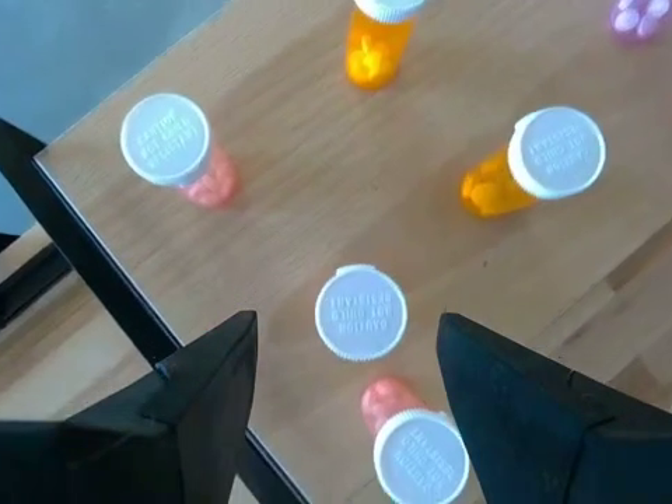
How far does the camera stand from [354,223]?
192 millimetres

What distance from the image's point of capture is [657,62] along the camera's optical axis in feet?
0.664

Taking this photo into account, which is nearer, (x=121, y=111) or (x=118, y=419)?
(x=118, y=419)

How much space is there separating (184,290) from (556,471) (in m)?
0.154

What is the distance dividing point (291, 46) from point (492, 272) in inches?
5.10

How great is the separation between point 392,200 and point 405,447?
10.1 cm

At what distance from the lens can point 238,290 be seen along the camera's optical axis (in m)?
0.187

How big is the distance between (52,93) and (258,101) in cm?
125.7

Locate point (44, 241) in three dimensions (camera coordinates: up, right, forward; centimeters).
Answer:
(0.8, -21.0, 31.5)

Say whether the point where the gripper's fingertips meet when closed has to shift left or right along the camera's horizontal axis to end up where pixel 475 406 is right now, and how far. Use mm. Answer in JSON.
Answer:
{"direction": "right", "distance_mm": 22}

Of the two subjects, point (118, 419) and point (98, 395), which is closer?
point (118, 419)

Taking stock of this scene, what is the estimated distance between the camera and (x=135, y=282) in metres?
0.184

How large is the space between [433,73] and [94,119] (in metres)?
0.147

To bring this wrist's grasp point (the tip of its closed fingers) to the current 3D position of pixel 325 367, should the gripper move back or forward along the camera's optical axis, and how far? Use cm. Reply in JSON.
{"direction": "forward", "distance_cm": 7.8}

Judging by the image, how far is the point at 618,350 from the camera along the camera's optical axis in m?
0.342

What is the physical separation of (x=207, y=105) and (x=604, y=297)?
31.2 cm

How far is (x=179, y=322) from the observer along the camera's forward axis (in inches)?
7.25

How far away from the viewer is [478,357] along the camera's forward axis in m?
0.086

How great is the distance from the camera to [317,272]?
0.623 feet

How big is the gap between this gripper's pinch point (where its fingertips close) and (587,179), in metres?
0.083

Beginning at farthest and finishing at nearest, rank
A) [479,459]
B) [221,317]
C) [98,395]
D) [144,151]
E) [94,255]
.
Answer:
[98,395] > [221,317] > [94,255] > [144,151] > [479,459]

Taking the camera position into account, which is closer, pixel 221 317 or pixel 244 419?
pixel 244 419

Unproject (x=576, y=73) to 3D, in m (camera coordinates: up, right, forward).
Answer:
(0.078, 0.104, 0.201)

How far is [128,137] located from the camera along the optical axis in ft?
0.422

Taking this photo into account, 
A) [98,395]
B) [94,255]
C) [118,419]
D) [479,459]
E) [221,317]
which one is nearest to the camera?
[118,419]

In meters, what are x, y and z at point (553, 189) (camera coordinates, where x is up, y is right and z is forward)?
(0.018, 0.063, 0.135)

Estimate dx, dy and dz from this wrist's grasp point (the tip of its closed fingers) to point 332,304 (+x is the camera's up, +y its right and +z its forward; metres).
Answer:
(0.005, -0.006, 0.018)
